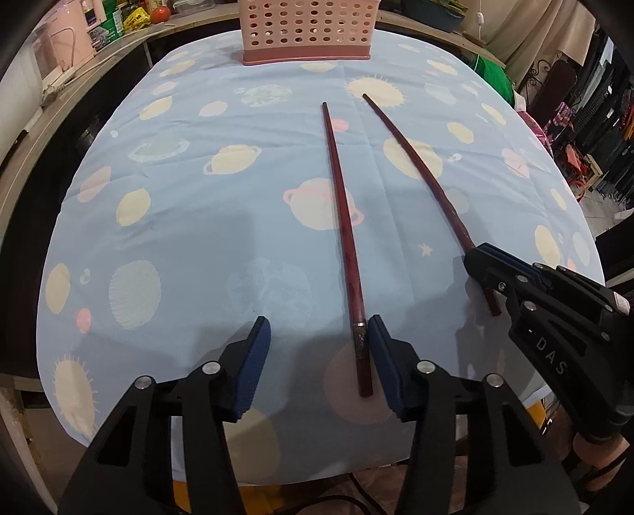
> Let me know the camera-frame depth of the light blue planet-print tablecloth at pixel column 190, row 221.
14.6 centimetres
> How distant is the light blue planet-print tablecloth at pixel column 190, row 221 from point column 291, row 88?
17.9 centimetres
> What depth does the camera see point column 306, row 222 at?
15.0 centimetres
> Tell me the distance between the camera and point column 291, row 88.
21.4 centimetres
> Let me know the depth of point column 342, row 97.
21.1 centimetres
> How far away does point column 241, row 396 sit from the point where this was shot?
6.9 centimetres
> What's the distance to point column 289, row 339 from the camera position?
12.3 centimetres
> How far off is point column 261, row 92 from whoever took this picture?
20.9 centimetres
